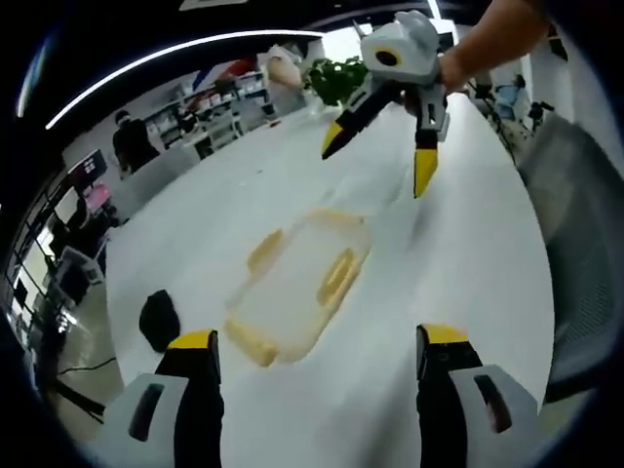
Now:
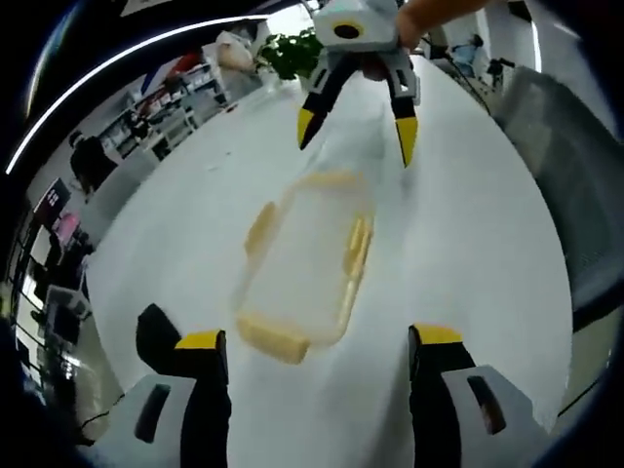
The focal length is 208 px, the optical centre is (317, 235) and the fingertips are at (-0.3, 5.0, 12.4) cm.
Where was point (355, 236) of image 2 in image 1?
[335, 274]
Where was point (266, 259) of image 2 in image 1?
[265, 277]
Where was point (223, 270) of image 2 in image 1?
[228, 278]
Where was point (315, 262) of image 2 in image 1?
[302, 288]
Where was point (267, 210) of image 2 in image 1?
[274, 236]
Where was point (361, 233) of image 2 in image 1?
[344, 271]
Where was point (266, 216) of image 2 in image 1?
[271, 242]
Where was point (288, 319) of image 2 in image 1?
[266, 330]
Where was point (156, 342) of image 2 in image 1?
[158, 324]
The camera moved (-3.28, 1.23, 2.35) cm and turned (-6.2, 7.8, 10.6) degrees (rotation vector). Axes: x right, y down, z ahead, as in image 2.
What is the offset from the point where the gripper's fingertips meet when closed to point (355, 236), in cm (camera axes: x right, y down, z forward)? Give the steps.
Same point in image 1: (335, 274)
Lens distortion: small
Corrected for the turn = (335, 274) rotated by (6.2, -7.8, -10.6) degrees = (311, 250)
Parallax in x = 311 − 355 = -44 px
Pixels from centre = 311 − 317 = -6 px
Depth = (focal length × move right − pixels from centre × move ahead) / parallax = (208 × (-3.28) − (-6) × 2.35) / (-44) = (-682.24 − (-14.1)) / (-44) = -668.14 / (-44) = 15.2 cm
Right of the camera = (x − centre x) × depth / focal length = (355 − 317) × 15.2 / 208 = 2.8 cm
Down from the camera = (y − centre y) × depth / focal length = (236 − 235) × 15.2 / 208 = 0.1 cm
From the fingertips = (right, down, depth) − fingertips = (2.8, 0.1, 15.2) − (-0.3, 5.0, 12.4) = (3.1, -4.9, 2.8) cm
If I closed now, would that point be between the fingertips? no
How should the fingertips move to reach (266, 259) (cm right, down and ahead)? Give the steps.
Same point in image 1: (265, 277)
Lens distortion: small
Corrected for the turn = (265, 277) rotated by (6.2, -7.8, -10.6) degrees = (242, 267)
Parallax in x = 242 − 266 = -24 px
Pixels from centre = 242 − 317 = -75 px
Depth = (focal length × move right − pixels from centre × move ahead) / parallax = (208 × (-3.28) − (-75) × 2.35) / (-24) = (-682.24 − (-176.25)) / (-24) = -505.99 / (-24) = 21.1 cm
Right of the camera ≈ -5.3 cm
Down from the camera ≈ 2.6 cm
From the fingertips = (right, down, depth) − fingertips = (-5.3, 2.6, 21.1) − (-0.3, 5.0, 12.4) = (-5.0, -2.4, 8.7) cm
If I closed now, would that point be between the fingertips? no
